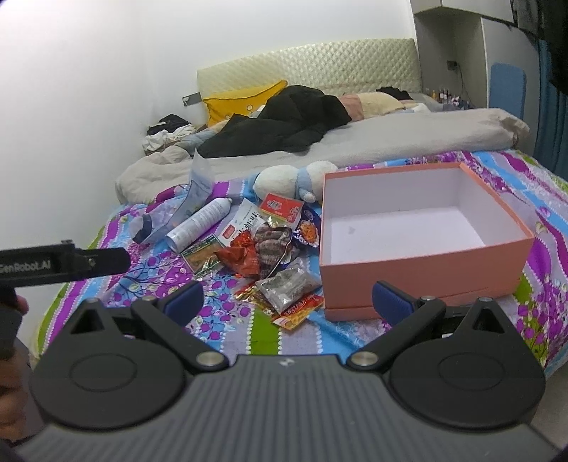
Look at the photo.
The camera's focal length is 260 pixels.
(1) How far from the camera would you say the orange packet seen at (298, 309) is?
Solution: 42 cm.
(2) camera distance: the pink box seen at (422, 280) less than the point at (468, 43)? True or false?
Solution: True.
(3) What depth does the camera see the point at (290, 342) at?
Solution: 37 cm.
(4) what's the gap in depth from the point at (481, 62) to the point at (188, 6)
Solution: 26 cm.
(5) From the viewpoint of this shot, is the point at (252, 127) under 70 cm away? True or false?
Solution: False.
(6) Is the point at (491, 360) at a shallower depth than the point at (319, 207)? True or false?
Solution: True.
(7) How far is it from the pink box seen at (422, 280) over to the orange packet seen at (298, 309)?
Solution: 20 cm.
